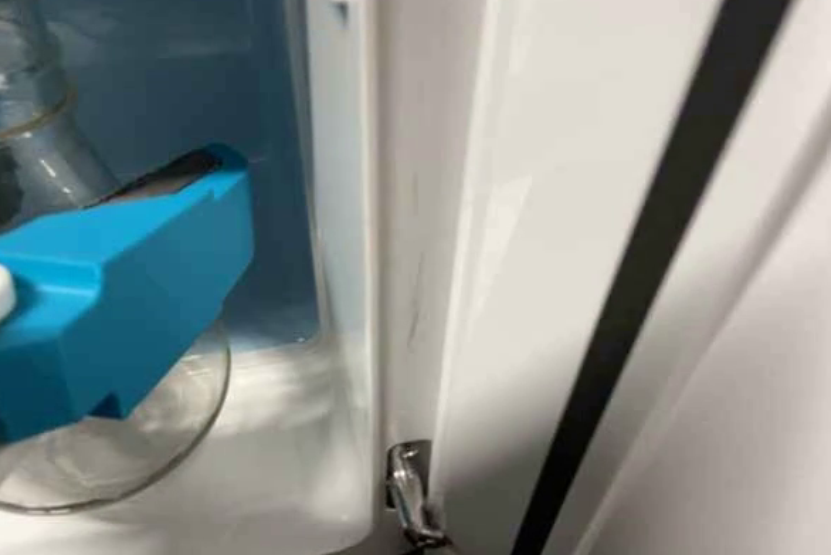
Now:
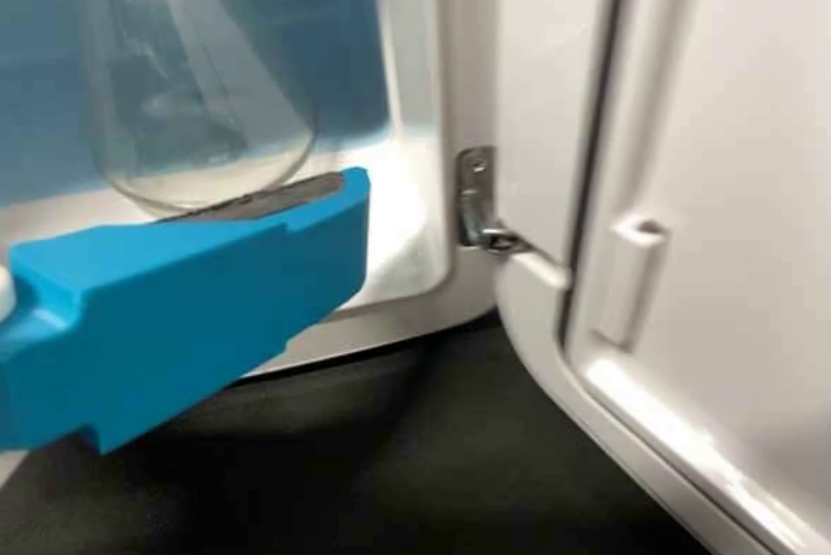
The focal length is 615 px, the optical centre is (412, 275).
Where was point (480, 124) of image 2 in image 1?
[414, 420]
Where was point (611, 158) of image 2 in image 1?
[551, 546]
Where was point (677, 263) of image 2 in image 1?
out of view
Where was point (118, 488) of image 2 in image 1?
out of view
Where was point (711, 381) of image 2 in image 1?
out of view
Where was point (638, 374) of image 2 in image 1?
out of view
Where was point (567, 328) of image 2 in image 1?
out of view
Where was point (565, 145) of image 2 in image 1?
[503, 505]
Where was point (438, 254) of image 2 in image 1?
[364, 510]
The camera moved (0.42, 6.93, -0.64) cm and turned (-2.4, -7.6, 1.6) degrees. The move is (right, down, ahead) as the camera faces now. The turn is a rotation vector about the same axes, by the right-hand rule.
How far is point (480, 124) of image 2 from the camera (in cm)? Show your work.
In image 1: (414, 420)
Lens distortion: small
Without the rotation = (414, 420) rotated by (2.4, 7.6, -1.6) degrees = (499, 393)
Disparity in y = 393 - 124 = 269 px
Pixels from centre = 393 - 275 = 118 px
Depth = (focal length × move down - pixels from centre × move ahead) / disparity = (615 × 6.93 - 118 × (-0.64)) / 269 = (4261.95 - (-75.52)) / 269 = 4337.47 / 269 = 16.1 cm
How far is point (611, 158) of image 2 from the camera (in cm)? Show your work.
In image 1: (551, 546)
Lens distortion: small
Without the rotation = (551, 546) rotated by (2.4, 7.6, -1.6) degrees = (644, 521)
Disparity in y = 521 - 158 = 363 px
Pixels from centre = 521 - 275 = 246 px
Depth = (focal length × move down - pixels from centre × move ahead) / disparity = (615 × 6.93 - 246 × (-0.64)) / 363 = (4261.95 - (-157.44)) / 363 = 4419.39 / 363 = 12.2 cm
